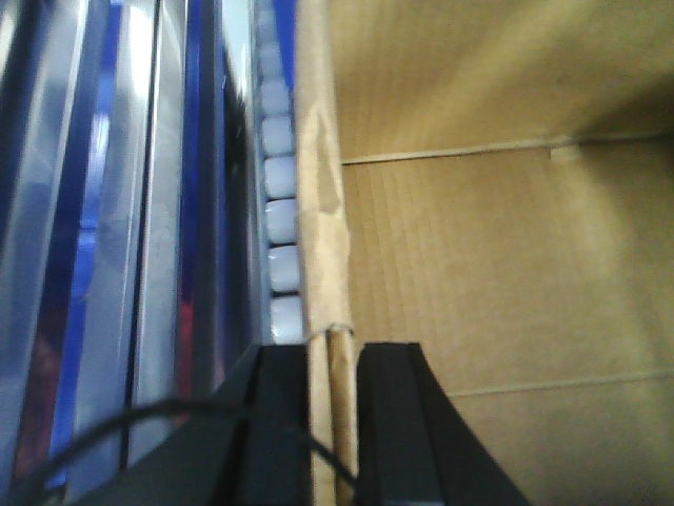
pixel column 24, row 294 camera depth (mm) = 301
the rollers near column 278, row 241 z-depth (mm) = 312
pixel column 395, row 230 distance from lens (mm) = 322
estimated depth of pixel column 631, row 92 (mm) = 310
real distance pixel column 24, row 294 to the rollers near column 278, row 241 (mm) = 147
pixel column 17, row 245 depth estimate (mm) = 320
